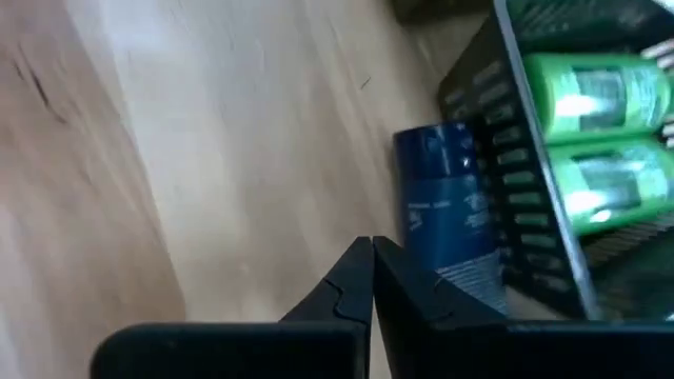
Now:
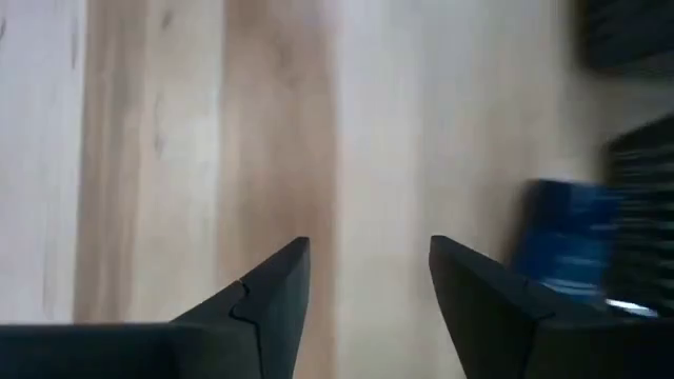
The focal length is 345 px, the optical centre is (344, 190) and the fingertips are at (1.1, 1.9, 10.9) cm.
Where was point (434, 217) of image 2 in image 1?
[303, 219]
